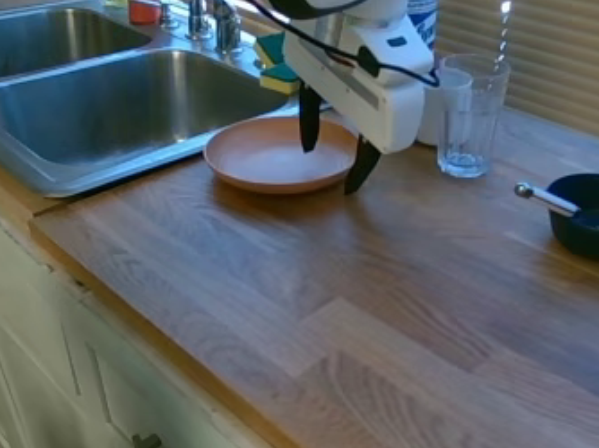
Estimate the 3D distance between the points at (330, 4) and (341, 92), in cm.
15.1
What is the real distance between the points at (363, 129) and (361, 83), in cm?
4.8
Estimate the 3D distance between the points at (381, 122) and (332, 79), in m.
0.082
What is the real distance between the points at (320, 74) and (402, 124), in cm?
12.5
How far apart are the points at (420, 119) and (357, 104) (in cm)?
6.7
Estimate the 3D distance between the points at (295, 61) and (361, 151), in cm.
13.1
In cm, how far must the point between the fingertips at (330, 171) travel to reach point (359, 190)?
4.9
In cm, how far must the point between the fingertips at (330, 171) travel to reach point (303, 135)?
5.3
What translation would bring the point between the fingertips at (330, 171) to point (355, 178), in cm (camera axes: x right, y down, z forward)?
2.9, 1.2, -5.6
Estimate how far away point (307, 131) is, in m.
0.826
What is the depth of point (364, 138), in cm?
74.0
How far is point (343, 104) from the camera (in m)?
0.739
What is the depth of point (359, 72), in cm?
68.3
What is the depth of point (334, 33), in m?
0.673
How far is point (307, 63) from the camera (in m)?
0.768
